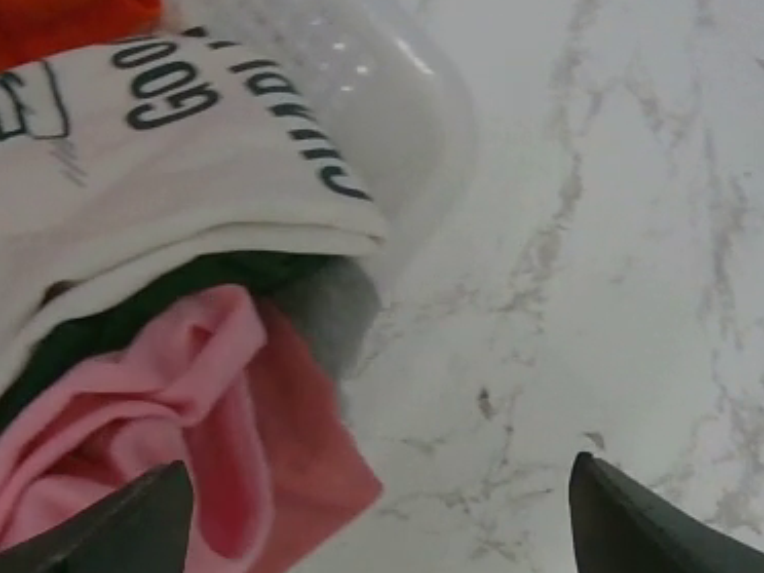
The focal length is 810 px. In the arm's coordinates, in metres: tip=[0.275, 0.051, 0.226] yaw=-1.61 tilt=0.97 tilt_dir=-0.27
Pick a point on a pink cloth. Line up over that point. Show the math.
Pink cloth: at (189, 366)
Where the gripper would land: (284, 461)
Gap right in the picture: about -0.029 m
Gap up in the picture: about 0.026 m
Picture right, in the arm's axes = (cos(yaw), sin(yaw)) = (cos(-1.61), sin(-1.61)) = (-0.039, -0.999)
Picture up, in the arm's axes = (-sin(yaw), cos(yaw)) = (0.999, -0.039)
Move = gap right * picture right + gap up * picture up = -0.029 * (-0.039, -0.999) + 0.026 * (0.999, -0.039) = (0.027, 0.028) m
New position = tip + move = (0.275, 0.051) + (0.027, 0.028) = (0.302, 0.079) m
Distance to move = sqrt(0.027^2 + 0.028^2) = 0.039 m
Lined up before the move (within 0.02 m)? 0.039 >= 0.02, so no
